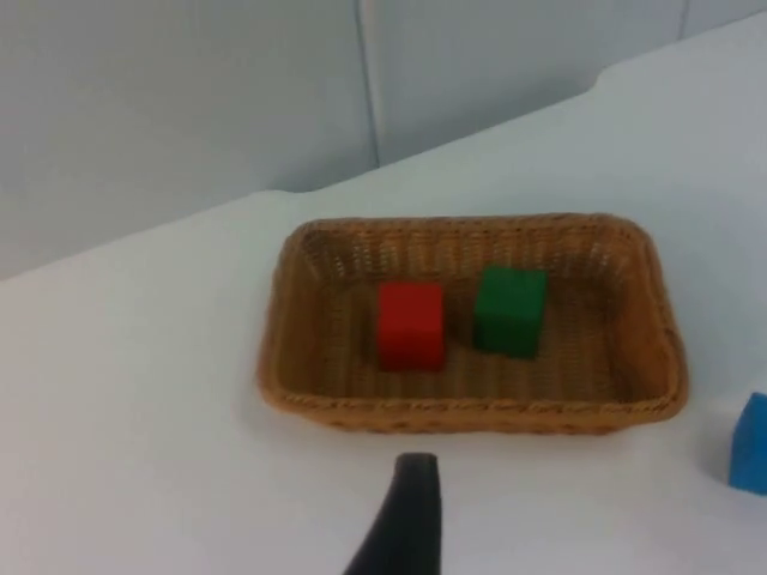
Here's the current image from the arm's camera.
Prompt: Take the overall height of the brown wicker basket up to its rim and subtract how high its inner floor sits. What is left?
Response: Approximately 5.6 cm

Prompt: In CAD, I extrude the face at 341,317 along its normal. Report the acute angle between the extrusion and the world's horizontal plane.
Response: Approximately 89°

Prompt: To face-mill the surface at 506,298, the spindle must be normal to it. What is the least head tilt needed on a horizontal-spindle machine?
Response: Approximately 89°

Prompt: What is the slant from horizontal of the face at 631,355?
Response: Approximately 68°

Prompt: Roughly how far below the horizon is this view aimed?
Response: Approximately 47°

